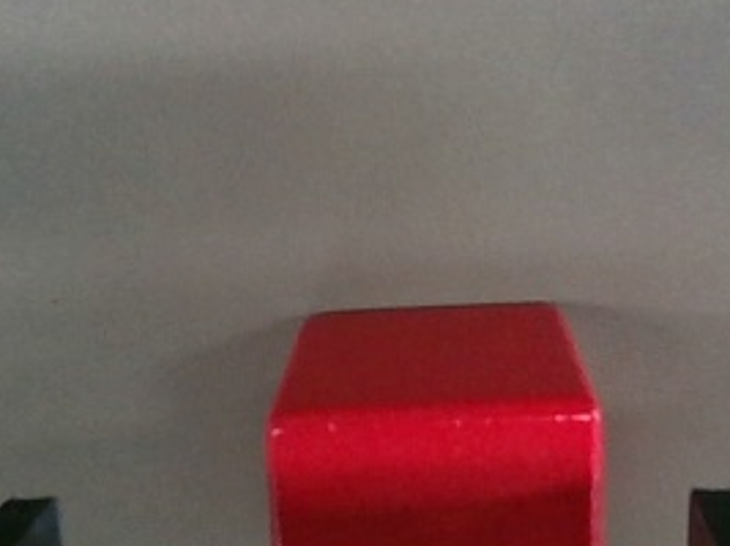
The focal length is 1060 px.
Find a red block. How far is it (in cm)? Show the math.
Location: (436, 432)
Edges: (274, 516), (599, 500)
Span in the image = √((599 - 274)² + (516 - 500)²) = 325 px
Physical span ≈ 4.8 cm
Depth = focal length × physical span / span in the image = 1060 × 4.8 / 325 = 15.7 cm
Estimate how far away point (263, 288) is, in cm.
19.6
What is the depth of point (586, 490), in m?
0.156
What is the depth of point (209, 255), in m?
0.195
